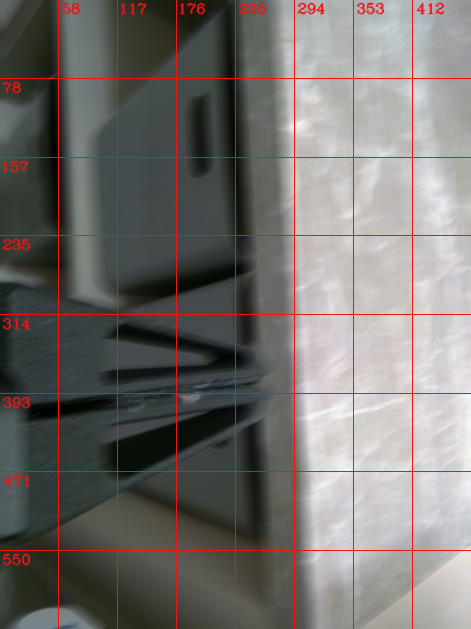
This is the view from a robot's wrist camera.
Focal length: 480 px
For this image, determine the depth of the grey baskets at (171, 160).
roughly 0.52 meters
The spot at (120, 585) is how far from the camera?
roughly 0.45 meters
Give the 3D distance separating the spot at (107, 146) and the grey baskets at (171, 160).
roughly 0.17 meters
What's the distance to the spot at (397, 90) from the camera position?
roughly 0.41 meters
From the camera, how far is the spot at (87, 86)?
roughly 0.68 meters
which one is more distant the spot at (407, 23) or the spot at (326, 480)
the spot at (407, 23)
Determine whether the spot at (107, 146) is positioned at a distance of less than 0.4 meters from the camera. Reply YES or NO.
NO
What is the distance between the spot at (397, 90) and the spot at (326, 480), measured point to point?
roughly 0.32 meters
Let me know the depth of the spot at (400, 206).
roughly 0.40 meters
